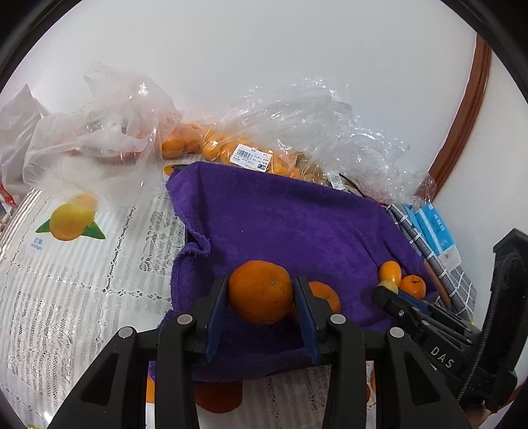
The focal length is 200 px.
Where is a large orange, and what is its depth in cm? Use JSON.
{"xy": [259, 288], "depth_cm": 10.4}
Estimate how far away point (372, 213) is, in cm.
31.6
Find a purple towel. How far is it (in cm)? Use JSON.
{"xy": [332, 237], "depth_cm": 25.9}
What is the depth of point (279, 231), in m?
0.227
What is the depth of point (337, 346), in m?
0.067
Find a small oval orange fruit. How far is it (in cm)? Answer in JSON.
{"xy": [413, 285], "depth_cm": 19.2}
